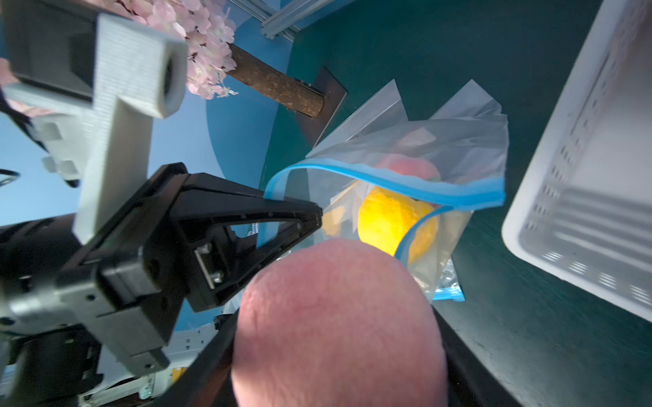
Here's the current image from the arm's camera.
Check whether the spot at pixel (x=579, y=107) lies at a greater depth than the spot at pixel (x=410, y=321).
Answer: yes
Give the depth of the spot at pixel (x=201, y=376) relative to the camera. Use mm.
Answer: Seen from the camera, the spot at pixel (x=201, y=376) lies at a depth of 67 mm.
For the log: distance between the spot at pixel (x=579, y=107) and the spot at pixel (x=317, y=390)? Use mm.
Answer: As the crow flies, the spot at pixel (x=579, y=107) to the spot at pixel (x=317, y=390) is 244 mm.
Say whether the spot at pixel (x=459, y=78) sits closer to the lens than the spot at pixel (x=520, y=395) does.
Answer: no
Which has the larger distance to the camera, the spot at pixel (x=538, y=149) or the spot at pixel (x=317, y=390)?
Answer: Of the spot at pixel (x=538, y=149) and the spot at pixel (x=317, y=390), the more distant from the viewpoint is the spot at pixel (x=538, y=149).
